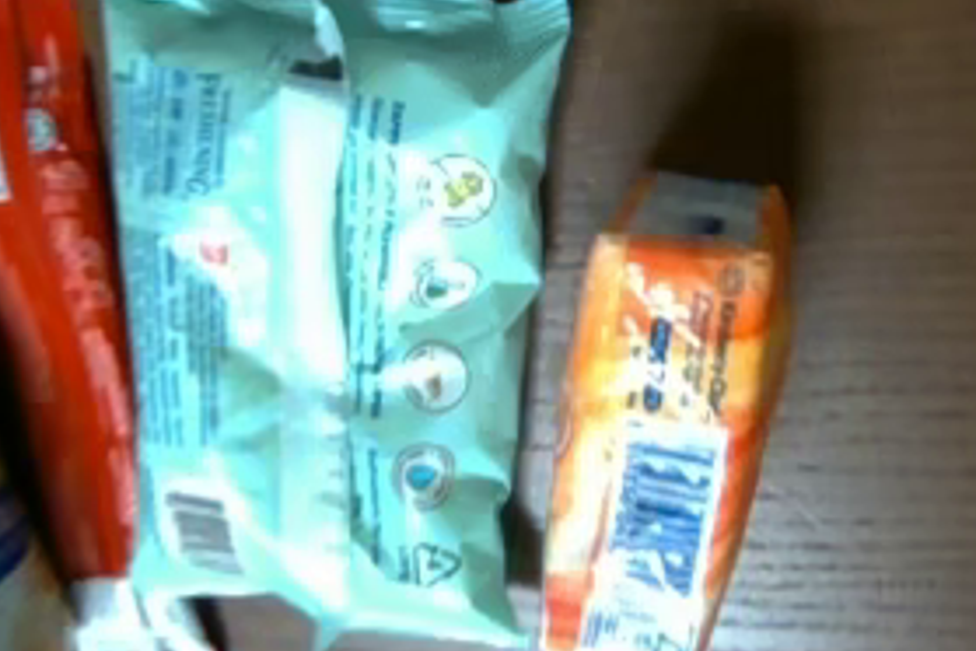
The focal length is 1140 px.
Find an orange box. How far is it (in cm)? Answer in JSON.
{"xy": [680, 313], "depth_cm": 15.7}
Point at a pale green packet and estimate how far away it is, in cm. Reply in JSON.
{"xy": [330, 113], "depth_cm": 18.3}
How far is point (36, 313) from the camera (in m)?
0.23
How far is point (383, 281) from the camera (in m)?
0.20
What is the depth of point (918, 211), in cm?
19.6
